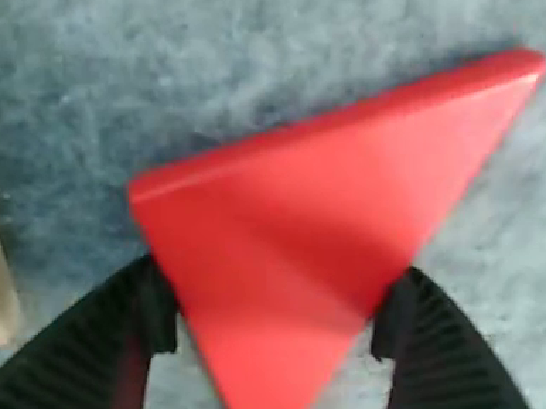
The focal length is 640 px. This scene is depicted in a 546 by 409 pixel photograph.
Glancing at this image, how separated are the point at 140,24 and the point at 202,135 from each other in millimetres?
21

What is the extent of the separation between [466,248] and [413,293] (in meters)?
0.015

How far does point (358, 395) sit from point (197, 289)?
0.045 m

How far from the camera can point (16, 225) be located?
11.2 cm

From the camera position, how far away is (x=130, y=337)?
0.323 feet

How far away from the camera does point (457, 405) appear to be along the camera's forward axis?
0.092 metres

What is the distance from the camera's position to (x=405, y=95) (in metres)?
0.098

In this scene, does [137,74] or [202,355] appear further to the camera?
[202,355]

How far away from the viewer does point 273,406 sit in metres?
0.129

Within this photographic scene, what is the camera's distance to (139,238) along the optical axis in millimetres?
114

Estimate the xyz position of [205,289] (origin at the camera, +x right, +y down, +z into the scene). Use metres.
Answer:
(-0.011, 0.014, 0.110)

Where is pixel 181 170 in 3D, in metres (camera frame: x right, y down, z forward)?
(-0.014, -0.005, 0.100)

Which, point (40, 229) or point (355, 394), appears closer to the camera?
point (40, 229)

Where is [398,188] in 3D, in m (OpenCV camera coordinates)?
(0.020, -0.003, 0.102)

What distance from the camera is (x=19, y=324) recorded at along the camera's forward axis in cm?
12.2

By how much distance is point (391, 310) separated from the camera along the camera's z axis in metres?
0.112

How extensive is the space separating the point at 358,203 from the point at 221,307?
31mm

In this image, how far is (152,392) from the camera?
13.2cm

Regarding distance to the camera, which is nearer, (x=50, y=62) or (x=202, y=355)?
(x=50, y=62)

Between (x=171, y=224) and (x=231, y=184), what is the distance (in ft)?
0.039
